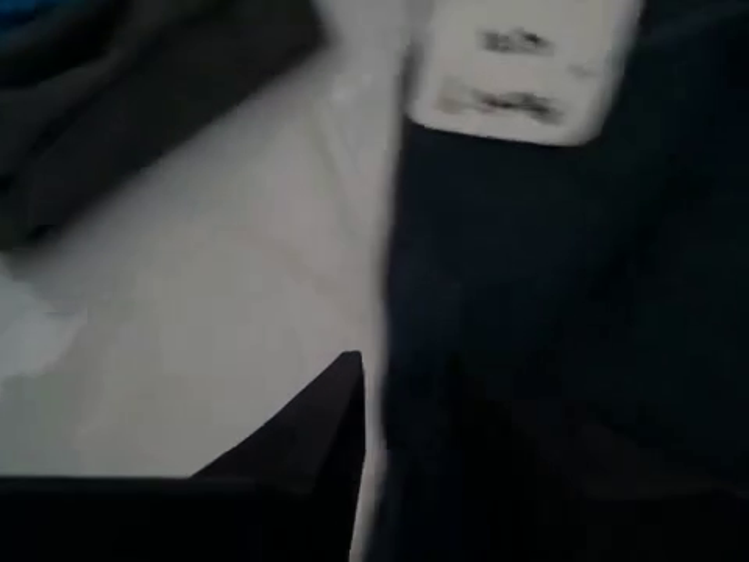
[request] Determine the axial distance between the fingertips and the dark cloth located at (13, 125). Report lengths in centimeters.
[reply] It's 12.9 cm.
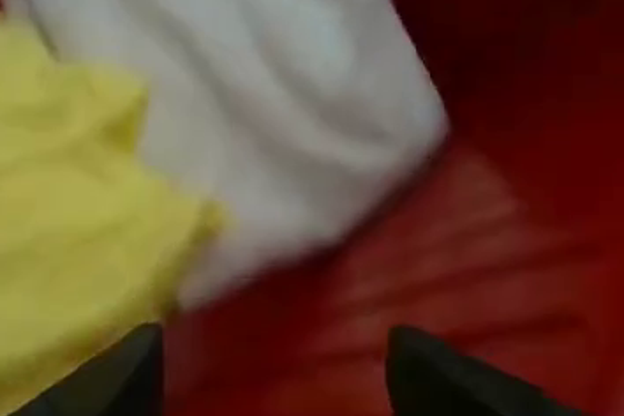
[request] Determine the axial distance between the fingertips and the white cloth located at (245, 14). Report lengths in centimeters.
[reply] It's 22.6 cm.
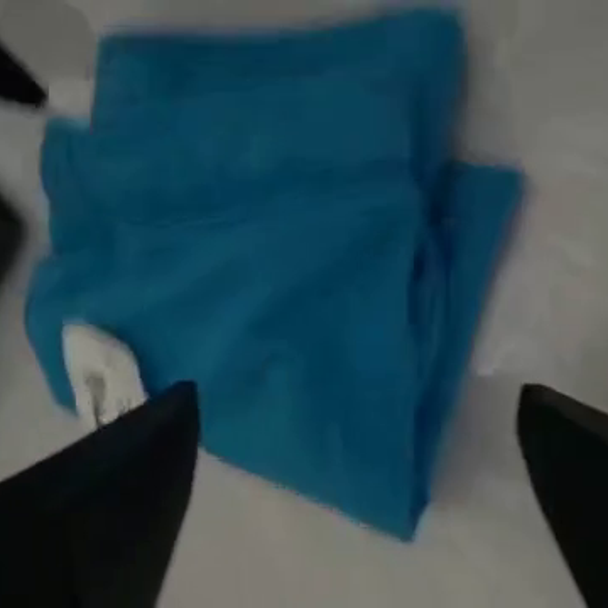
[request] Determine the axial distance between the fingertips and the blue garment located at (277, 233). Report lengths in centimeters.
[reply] It's 8.6 cm.
